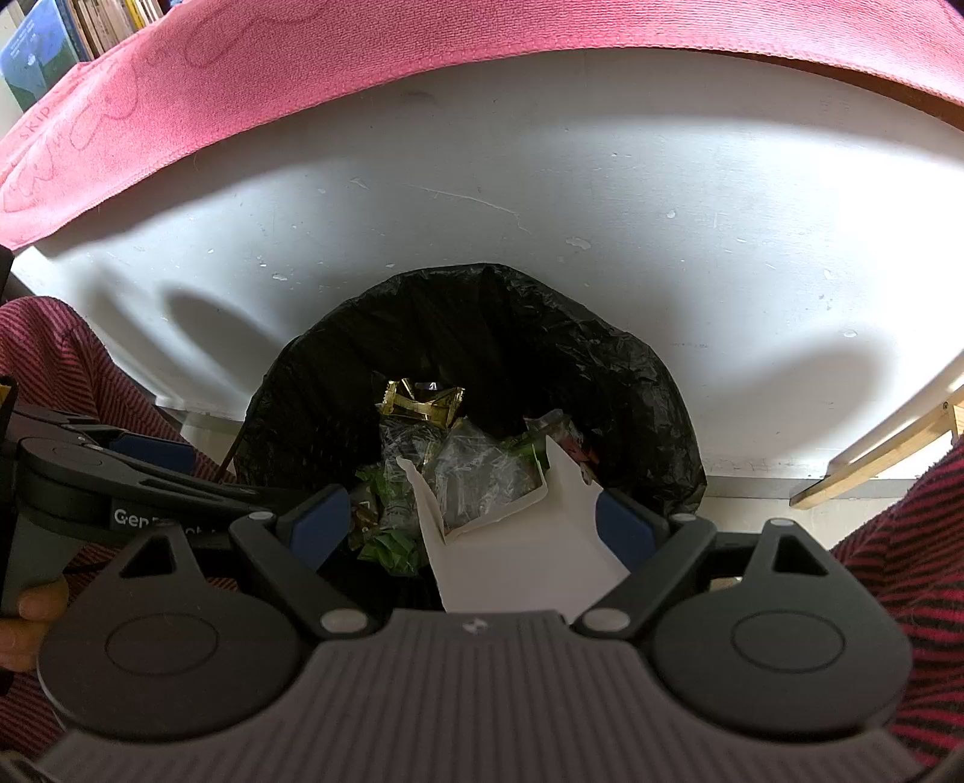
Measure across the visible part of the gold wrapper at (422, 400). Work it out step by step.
Real span ≈ 6.1 cm
Opposite edges: (385, 392), (457, 409)
Span in pixels = √((457 - 385)² + (409 - 392)²) = 74 px
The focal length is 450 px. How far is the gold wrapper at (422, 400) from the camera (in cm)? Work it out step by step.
Depth = focal length · real span / span in pixels = 450 · 6.1 / 74 = 37.1 cm
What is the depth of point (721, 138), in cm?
18.3
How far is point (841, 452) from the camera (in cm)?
40.3
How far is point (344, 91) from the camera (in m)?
0.151
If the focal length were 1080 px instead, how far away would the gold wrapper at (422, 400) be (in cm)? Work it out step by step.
Depth = focal length · real span / span in pixels = 1080 · 6.1 / 74 = 89.0 cm
